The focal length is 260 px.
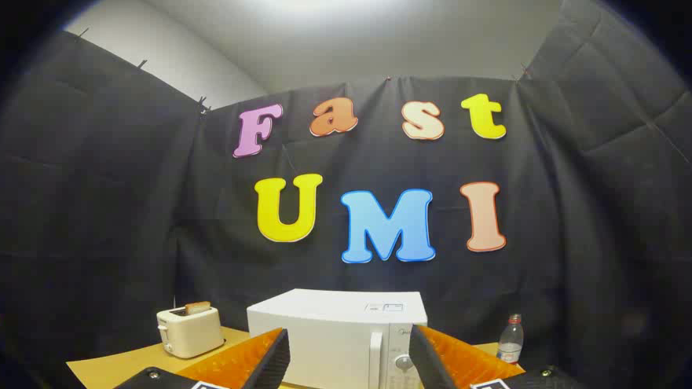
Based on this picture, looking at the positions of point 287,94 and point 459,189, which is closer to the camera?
point 459,189

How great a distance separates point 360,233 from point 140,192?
1051mm

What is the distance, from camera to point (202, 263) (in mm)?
1047

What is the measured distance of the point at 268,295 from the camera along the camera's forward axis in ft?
3.12

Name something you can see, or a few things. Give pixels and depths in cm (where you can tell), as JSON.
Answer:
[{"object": "clear bottle", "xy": [510, 339]}, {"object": "white microwave", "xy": [338, 339], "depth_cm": 43.0}, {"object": "cream toaster", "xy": [189, 332], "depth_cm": 56.1}, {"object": "knob panel", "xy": [403, 365], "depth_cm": 38.4}]

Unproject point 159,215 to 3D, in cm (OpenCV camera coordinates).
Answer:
(-92.1, 8.0, 102.3)

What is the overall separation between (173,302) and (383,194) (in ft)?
3.85

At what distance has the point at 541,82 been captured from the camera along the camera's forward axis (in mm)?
860

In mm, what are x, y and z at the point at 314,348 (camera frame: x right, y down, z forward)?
(-69, 358, 435)

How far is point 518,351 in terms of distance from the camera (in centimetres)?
36.5

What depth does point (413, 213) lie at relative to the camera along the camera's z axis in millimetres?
943

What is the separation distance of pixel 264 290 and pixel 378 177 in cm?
71.2

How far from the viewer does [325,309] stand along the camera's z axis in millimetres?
545

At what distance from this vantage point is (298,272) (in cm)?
96.3

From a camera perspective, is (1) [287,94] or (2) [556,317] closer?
(2) [556,317]

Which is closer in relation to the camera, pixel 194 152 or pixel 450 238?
pixel 450 238

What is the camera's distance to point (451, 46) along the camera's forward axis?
6.204 feet

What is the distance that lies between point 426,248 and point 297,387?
68.4 centimetres
